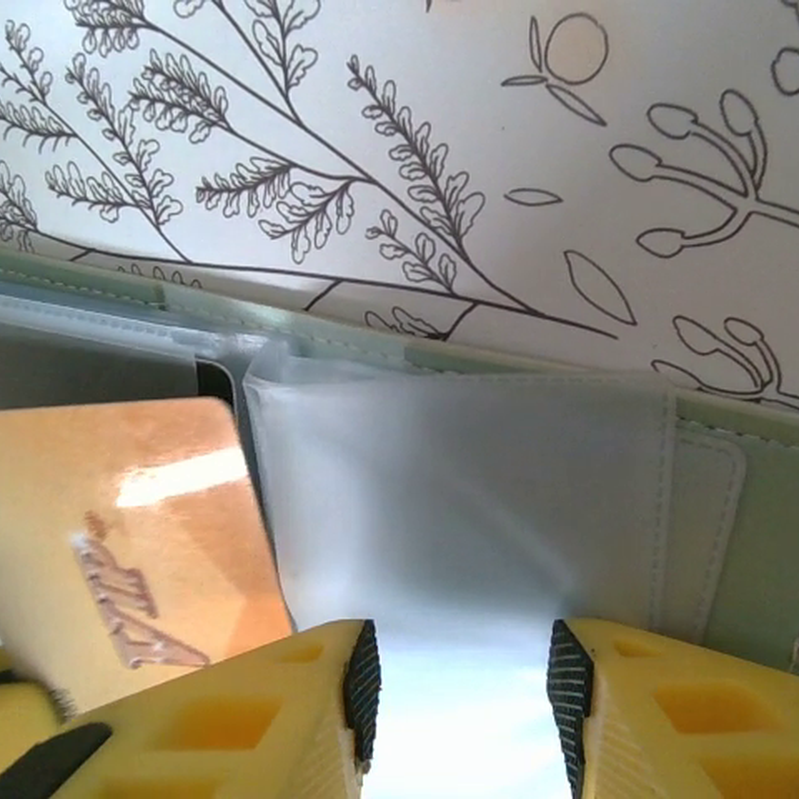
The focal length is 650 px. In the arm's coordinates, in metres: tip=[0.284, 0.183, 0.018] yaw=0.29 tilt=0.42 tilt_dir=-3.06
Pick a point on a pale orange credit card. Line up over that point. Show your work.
Pale orange credit card: at (100, 525)
Where the gripper would land: (483, 625)
Gap right in the image ≈ -0.057 m
Gap up in the image ≈ 0.014 m
Image right, in the arm's axes = (cos(yaw), sin(yaw)) = (cos(0.29), sin(0.29)) = (0.958, 0.286)
Image up, in the arm's axes = (-sin(yaw), cos(yaw)) = (-0.286, 0.958)
Move = gap right · image right + gap up · image up = -0.057 · (0.958, 0.286) + 0.014 · (-0.286, 0.958) = (-0.059, -0.003) m
Goal = tip + move = (0.284, 0.183) + (-0.059, -0.003) = (0.225, 0.180) m
Length of the move = √((-0.059)² + (-0.003)²) = 0.059 m
Lined up before moving (within 0.02 m)? 0.059 ≥ 0.02, so no
